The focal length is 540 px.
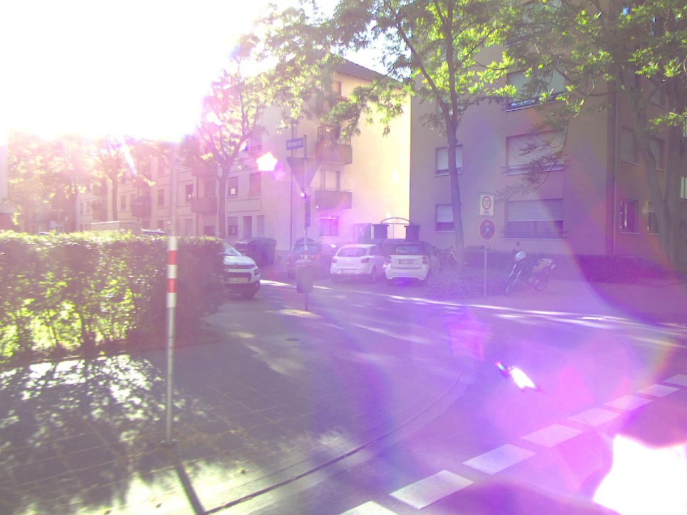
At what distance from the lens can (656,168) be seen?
2383cm

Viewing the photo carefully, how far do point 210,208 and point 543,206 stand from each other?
25.7 metres

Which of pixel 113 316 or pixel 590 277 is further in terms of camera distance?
pixel 590 277

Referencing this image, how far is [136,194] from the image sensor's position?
55.6m

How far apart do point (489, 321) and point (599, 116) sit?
15215 millimetres

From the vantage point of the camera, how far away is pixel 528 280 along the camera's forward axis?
1605cm

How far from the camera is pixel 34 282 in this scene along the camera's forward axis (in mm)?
6079

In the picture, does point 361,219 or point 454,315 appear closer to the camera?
point 454,315

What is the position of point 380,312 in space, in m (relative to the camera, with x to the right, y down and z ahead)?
(0.75, 1.06, 11.07)

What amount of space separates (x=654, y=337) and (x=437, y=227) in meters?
20.2

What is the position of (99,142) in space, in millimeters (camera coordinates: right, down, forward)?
(-20397, -9281, 45758)

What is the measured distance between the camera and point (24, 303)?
607 centimetres

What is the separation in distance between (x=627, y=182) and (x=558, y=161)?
9.24 feet

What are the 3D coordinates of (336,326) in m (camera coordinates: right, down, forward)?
(-0.10, 1.08, 9.01)

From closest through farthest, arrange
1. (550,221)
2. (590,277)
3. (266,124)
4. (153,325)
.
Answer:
(153,325) → (590,277) → (550,221) → (266,124)

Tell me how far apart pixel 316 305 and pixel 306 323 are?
2925 millimetres

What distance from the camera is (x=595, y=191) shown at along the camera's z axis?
21.6 meters

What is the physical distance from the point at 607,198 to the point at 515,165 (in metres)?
4.64

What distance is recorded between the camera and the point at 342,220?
35.2m

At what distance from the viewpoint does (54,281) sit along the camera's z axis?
6.59 m

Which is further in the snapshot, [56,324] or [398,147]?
[398,147]

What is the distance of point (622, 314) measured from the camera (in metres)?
10.8

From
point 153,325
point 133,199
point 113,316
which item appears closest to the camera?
point 113,316
